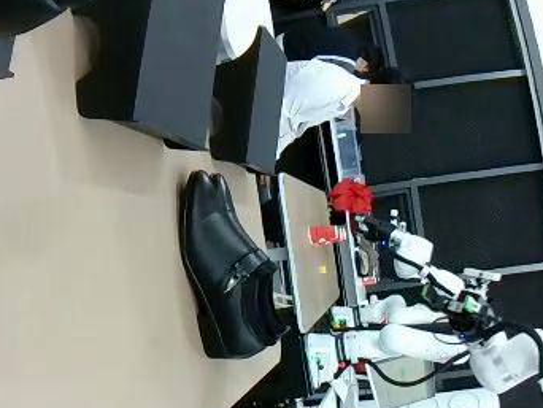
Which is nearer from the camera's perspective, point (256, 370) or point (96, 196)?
point (96, 196)

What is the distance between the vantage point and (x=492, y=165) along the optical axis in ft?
16.011

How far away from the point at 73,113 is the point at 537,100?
189.20 inches

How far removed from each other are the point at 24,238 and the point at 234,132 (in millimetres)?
568

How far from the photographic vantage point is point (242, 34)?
55.98 inches

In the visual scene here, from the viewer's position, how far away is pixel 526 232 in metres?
4.756

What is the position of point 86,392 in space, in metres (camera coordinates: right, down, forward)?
(-0.171, 0.168, 0.487)

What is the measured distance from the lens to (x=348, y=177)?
17.174ft

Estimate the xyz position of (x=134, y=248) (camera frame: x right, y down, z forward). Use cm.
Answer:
(-15.6, 4.8, 63.8)

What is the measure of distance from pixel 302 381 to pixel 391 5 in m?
4.159

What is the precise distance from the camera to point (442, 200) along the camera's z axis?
5040 millimetres

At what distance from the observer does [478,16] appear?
4924 millimetres

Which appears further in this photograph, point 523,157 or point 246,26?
point 523,157

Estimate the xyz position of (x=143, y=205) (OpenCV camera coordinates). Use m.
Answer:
(-0.154, 0.000, 0.683)

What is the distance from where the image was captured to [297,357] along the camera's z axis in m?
2.108

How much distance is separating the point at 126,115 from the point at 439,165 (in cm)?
479.8

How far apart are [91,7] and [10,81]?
160 mm

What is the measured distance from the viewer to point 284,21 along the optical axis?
5520 mm

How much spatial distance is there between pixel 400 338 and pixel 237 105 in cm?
152.0

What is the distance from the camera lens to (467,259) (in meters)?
4.951

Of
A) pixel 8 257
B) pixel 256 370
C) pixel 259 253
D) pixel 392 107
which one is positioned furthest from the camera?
pixel 392 107

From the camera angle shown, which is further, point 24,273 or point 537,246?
point 537,246

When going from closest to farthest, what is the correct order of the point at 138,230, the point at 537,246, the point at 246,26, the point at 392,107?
the point at 138,230
the point at 246,26
the point at 392,107
the point at 537,246
